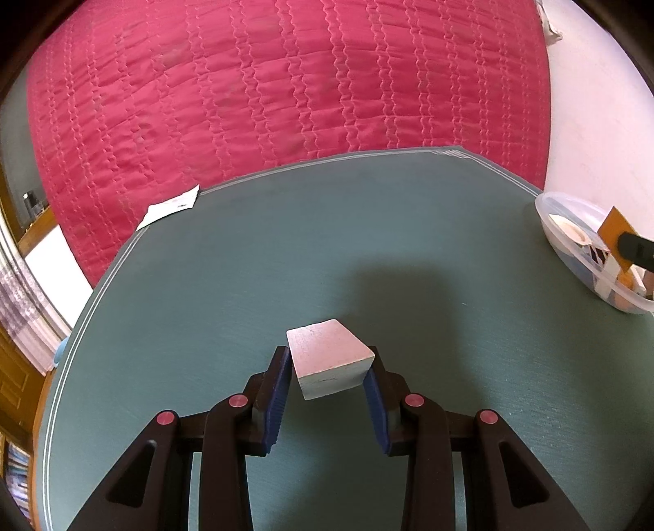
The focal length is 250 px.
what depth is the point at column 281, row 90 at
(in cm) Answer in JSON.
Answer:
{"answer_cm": 41.5}
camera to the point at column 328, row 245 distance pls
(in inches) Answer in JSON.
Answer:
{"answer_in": 9.8}
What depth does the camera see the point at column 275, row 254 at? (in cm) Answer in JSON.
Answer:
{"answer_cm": 25.2}
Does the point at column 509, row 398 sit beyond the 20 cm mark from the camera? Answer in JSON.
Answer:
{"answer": false}
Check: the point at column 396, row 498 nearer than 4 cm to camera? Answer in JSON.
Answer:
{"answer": false}
